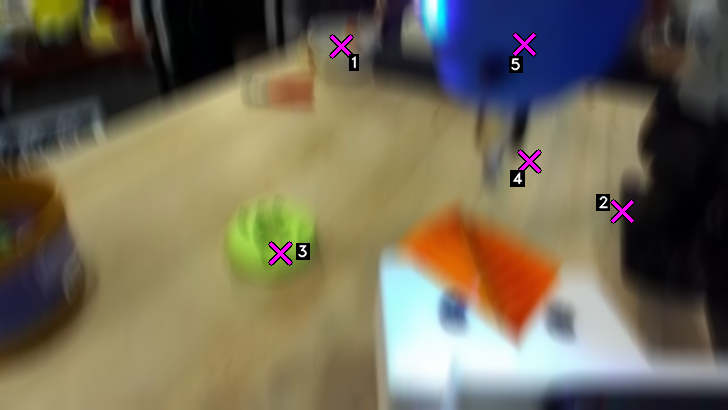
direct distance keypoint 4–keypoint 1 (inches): 16.9
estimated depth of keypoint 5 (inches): 2.8
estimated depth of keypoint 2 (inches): 19.2
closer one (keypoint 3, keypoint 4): keypoint 3
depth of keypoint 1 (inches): 31.7
